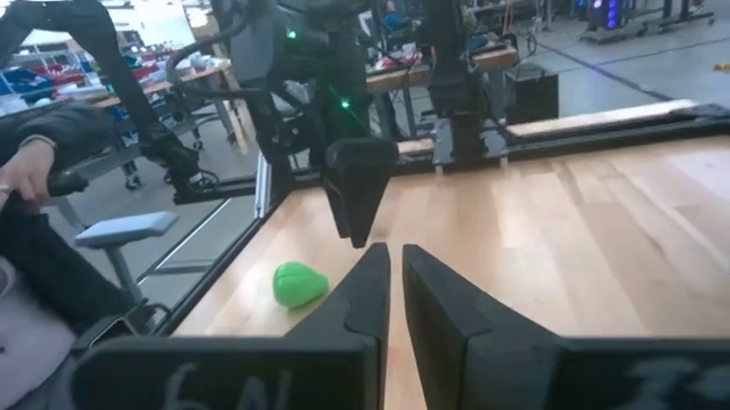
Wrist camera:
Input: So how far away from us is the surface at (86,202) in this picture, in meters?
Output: 3.783 meters
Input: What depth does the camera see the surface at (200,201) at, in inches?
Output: 32.2 inches
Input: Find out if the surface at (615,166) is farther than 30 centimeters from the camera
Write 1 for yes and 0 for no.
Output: 1
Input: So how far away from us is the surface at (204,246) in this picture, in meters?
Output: 2.574 meters
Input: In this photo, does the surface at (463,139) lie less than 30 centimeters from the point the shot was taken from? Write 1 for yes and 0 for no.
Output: 0
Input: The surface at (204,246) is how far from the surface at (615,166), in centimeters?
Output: 254.2 centimeters
